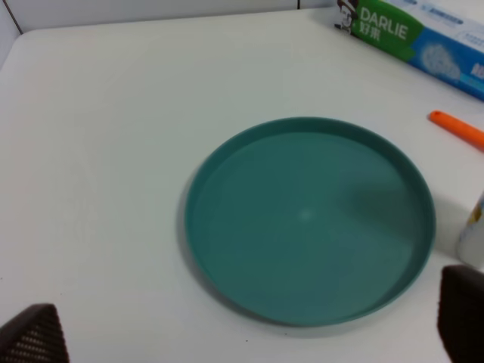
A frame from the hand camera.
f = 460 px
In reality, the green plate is 0.22 meters wide.
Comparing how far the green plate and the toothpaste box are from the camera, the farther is the toothpaste box.
